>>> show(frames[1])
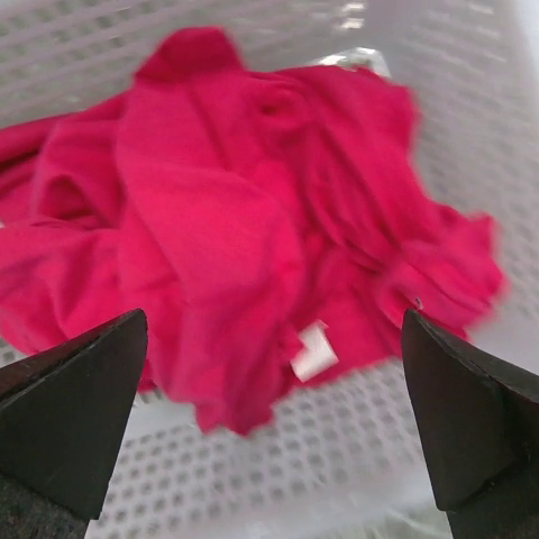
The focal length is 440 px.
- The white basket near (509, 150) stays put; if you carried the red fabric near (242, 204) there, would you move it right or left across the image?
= right
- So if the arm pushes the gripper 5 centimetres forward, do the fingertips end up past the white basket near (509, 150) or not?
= No.
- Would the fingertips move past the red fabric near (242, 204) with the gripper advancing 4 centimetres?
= No.
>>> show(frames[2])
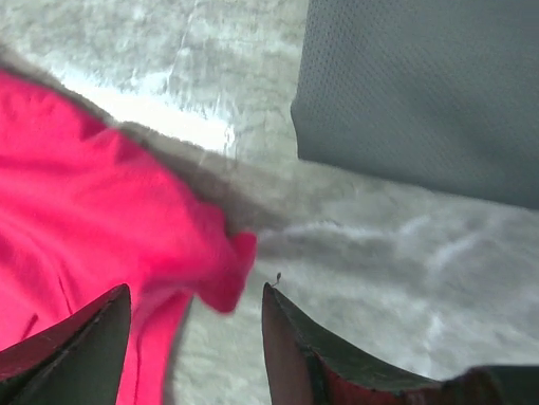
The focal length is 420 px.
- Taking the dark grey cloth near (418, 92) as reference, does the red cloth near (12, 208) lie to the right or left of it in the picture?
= left
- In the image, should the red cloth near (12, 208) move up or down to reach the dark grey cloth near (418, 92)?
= up
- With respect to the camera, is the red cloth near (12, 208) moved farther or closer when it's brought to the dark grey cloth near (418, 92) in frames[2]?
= closer
